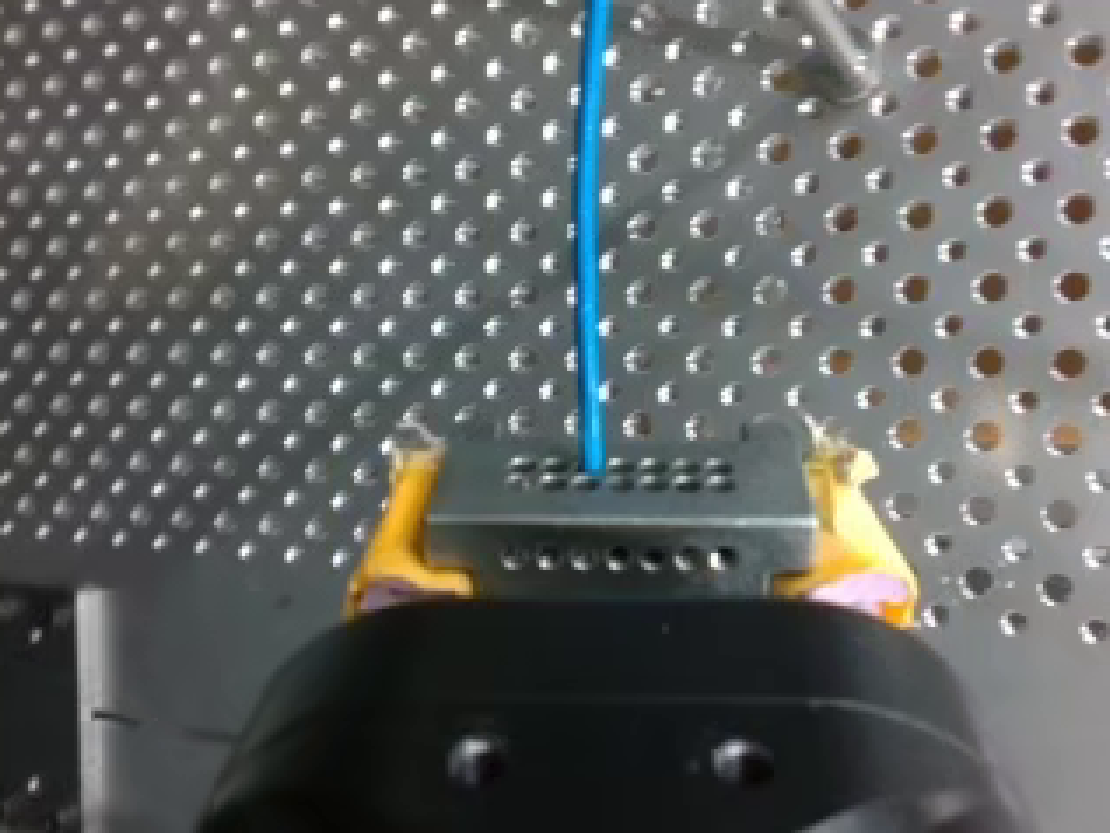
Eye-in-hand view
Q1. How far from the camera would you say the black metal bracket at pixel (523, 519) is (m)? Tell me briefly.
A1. The black metal bracket at pixel (523, 519) is at a depth of 0.115 meters.

